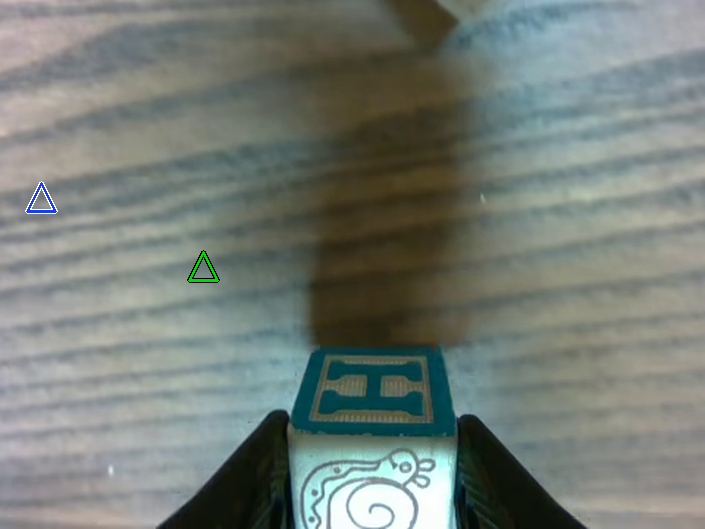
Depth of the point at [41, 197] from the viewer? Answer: Roughly 10.5 cm.
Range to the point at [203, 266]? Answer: It's roughly 10.7 cm from the lens.
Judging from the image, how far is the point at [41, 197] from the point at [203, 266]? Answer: About 3.6 cm apart.
